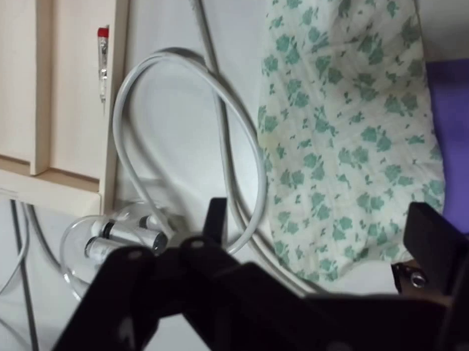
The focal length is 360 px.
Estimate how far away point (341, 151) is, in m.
0.34
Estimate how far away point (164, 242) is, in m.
0.39
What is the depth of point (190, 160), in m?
0.38
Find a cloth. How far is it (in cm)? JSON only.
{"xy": [348, 127], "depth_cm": 32.8}
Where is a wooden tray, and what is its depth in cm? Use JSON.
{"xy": [43, 82], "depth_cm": 40.1}
